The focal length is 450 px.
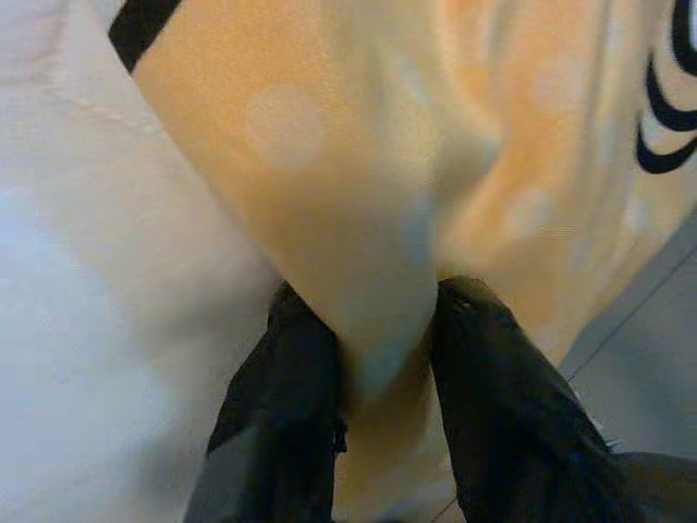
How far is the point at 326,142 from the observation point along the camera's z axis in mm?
62

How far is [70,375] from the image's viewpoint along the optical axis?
0.297 ft

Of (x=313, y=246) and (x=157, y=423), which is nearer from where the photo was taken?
(x=313, y=246)

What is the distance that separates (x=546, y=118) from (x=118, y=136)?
0.277 ft

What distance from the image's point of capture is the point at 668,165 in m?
0.146

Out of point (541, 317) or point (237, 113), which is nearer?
point (237, 113)

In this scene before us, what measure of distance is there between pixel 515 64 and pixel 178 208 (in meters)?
0.072

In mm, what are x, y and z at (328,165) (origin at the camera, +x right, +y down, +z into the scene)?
(-4, -14, 63)

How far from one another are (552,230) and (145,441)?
10.7 centimetres

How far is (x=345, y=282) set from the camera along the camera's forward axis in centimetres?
7.0

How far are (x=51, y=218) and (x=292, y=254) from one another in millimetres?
48

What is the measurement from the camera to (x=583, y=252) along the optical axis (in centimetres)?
11.8

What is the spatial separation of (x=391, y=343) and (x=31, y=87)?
0.244 feet

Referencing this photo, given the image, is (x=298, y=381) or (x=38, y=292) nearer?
(x=298, y=381)

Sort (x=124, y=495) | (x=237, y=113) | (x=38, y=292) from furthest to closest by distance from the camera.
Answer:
(x=124, y=495) > (x=38, y=292) > (x=237, y=113)

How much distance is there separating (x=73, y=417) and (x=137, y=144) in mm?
60

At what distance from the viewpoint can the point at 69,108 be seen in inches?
2.96

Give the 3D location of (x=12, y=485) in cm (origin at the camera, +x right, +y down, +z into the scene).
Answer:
(-7.2, 4.6, 9.2)

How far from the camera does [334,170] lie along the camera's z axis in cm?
6.3

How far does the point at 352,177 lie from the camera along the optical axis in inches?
2.53

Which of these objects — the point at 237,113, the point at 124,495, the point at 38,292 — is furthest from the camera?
the point at 124,495

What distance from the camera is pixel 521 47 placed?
3.44 inches

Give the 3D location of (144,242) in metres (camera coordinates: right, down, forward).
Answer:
(-0.041, -0.004, 0.085)
